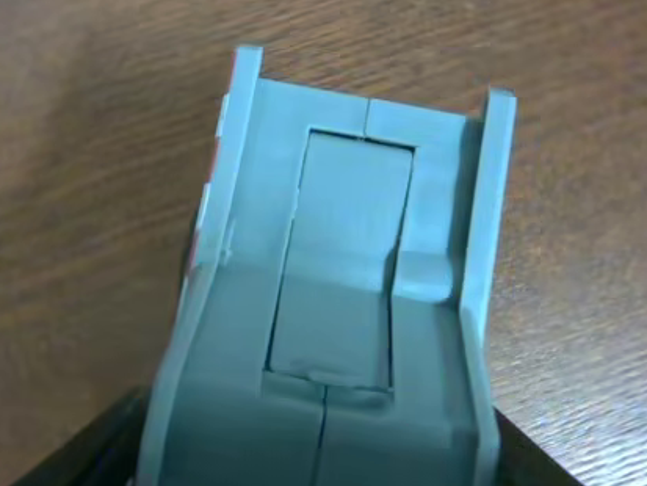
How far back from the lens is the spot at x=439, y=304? about 9.2 cm
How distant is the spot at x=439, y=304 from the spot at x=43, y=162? about 11.9 cm
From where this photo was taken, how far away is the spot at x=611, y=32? about 16.1 cm
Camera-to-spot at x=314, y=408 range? about 7.1 cm
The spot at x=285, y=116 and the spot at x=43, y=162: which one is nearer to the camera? the spot at x=285, y=116
